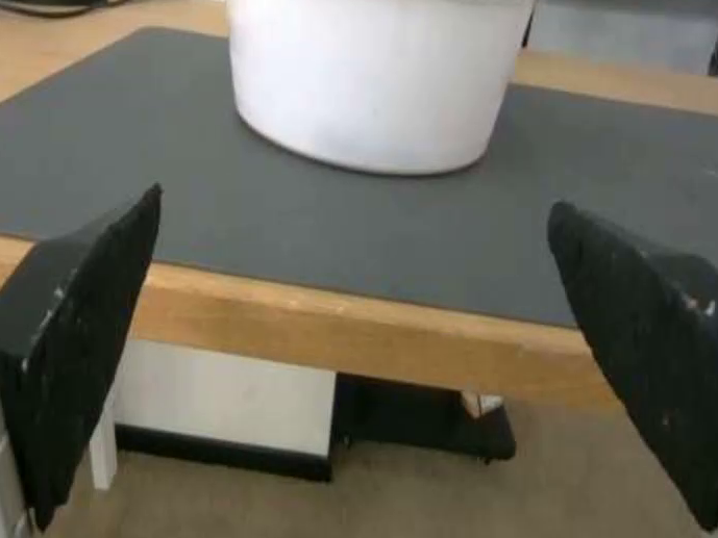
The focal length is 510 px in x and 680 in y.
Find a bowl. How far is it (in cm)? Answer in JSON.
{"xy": [384, 60], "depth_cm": 28.4}
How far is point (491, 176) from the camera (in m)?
0.346
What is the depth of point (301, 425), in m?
1.120
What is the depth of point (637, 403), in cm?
9.5
